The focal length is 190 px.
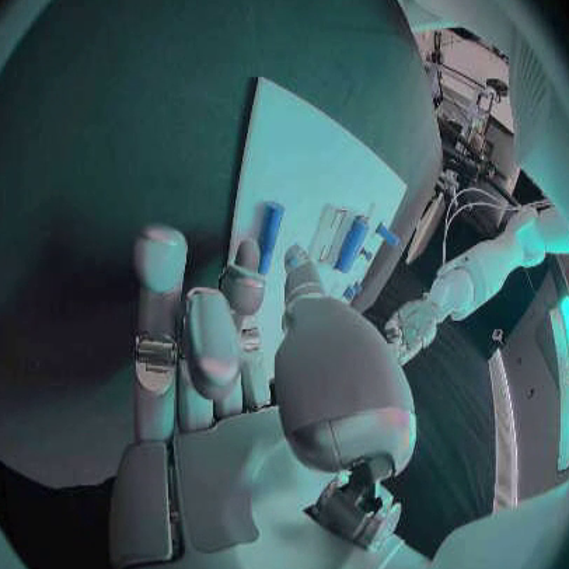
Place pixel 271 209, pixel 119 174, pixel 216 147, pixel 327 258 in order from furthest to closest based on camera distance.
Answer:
pixel 327 258 → pixel 271 209 → pixel 216 147 → pixel 119 174

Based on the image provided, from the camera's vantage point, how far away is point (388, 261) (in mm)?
589

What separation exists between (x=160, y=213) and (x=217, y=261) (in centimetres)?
5.8

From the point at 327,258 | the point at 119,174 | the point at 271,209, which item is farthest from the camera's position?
the point at 327,258

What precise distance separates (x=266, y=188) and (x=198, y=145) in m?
0.059

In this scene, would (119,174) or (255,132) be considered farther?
(255,132)

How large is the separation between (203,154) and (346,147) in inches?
5.62

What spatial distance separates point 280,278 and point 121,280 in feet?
0.510

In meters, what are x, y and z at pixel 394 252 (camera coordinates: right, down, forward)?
(0.376, -0.090, 0.582)

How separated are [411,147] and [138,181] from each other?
0.402m

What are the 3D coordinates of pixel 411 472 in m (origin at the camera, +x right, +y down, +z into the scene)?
(0.720, 0.805, 0.691)

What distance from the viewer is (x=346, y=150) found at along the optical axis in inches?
6.81

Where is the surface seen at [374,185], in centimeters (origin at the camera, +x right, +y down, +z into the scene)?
(13.4, -11.7, 24.8)

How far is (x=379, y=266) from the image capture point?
514 mm

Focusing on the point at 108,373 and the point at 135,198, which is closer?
the point at 135,198

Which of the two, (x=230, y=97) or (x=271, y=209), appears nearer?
(x=230, y=97)

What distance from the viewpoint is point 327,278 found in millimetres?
288

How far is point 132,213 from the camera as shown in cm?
8.5

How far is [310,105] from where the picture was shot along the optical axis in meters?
0.121

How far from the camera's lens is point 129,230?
88 mm

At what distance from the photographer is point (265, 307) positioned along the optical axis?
0.723 ft

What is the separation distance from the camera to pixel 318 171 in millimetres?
164

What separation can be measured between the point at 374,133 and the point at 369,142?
0.044ft
